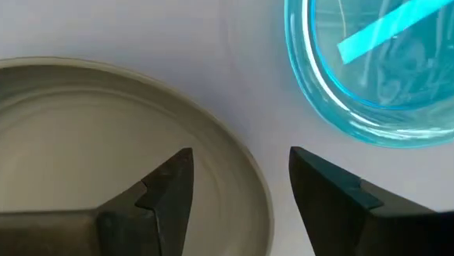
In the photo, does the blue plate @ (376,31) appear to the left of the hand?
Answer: no
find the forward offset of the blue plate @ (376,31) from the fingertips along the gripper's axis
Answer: 32 mm
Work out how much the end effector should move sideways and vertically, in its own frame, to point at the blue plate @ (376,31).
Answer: 65 mm to the right; 54 mm up
